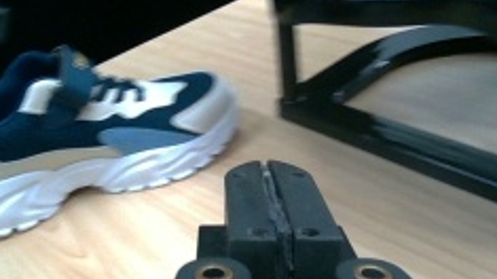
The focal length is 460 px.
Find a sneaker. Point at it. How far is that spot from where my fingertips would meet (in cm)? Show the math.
Where the fingertips would meet: pixel (261, 199), depth ≈ 11.2 cm
Sneaker: pixel (60, 129), depth ≈ 28.5 cm
Ahead = object depth - fingertip depth = 28.5 - 11.2 = 17.3 cm
Right of the fingertips ≈ -11.1 cm
Down from the fingertips ≈ -3.3 cm
Total distance = √(ahead² + right² + down²) = √(17.3² + (-11.1)² + (-3.3)²) = 20.8 cm
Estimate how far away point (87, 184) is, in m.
0.321
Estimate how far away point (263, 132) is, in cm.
35.7
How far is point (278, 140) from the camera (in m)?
0.345
